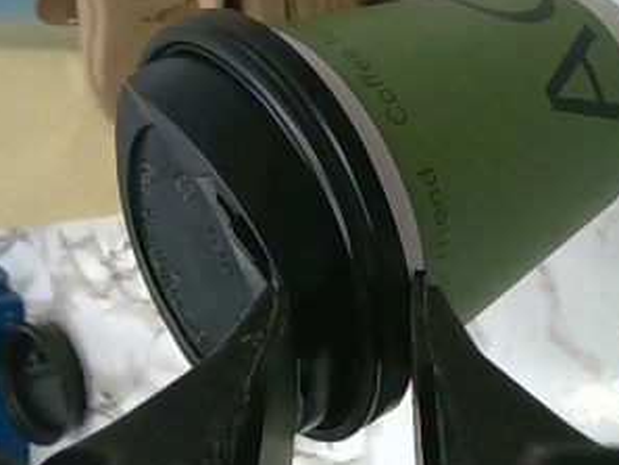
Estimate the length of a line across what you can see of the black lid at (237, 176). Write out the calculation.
True size ≈ 8.1 cm
Endpoints: (172, 28), (351, 432)
Size in pixels = sqrt((351 - 172)^2 + (432 - 28)^2) = 442 px
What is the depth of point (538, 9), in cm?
19.3
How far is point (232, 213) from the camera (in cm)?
13.9
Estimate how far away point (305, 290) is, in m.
0.13
